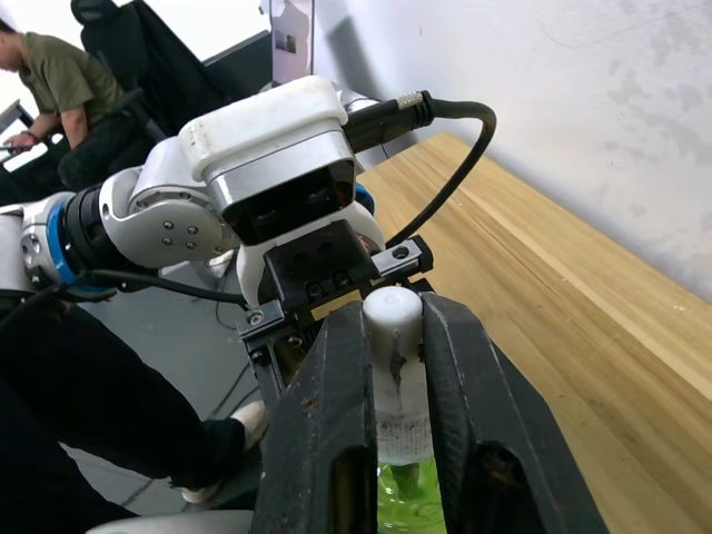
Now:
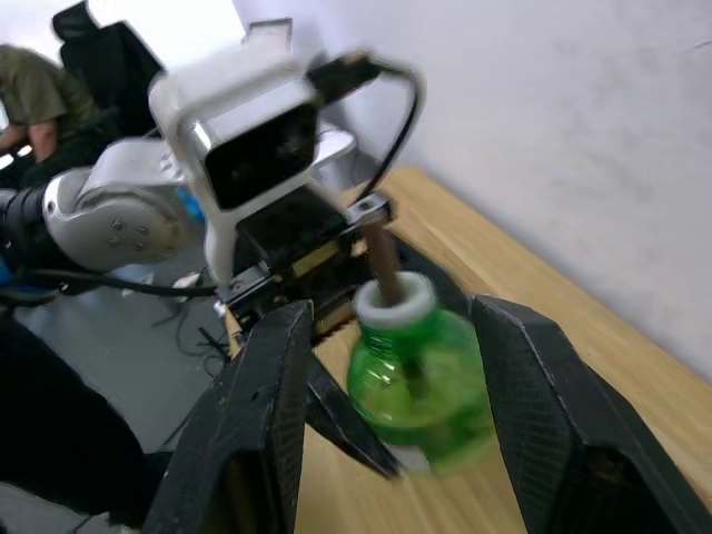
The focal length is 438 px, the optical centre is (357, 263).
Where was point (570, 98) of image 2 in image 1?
[623, 55]
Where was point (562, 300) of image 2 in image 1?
[613, 266]
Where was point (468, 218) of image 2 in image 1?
[510, 185]
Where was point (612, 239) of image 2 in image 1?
[667, 202]
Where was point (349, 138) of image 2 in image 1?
hidden
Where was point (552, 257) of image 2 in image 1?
[599, 221]
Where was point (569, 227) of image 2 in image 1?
[618, 190]
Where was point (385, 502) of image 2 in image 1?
hidden
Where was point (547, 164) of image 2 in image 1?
[596, 125]
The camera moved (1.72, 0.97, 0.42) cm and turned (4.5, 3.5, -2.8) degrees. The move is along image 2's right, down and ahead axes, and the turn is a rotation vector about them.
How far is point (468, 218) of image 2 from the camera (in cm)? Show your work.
In image 1: (510, 185)
Lens distortion: small
Corrected for the turn = (510, 185) rotated by (-4.5, -3.5, 2.8) degrees = (482, 228)
Shift in x = 482 - 468 = 14 px
Pixels from centre = 482 - 357 = 125 px
Depth = (focal length * move right - pixels from centre * move ahead) / shift = (438 * 1.72 - 125 * 0.42) / 14 = (753.36 - 52.5) / 14 = 700.86 / 14 = 50.1 cm
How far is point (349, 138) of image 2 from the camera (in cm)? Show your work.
In image 1: hidden, so can't triangulate
Estimated depth ~ 85.1 cm
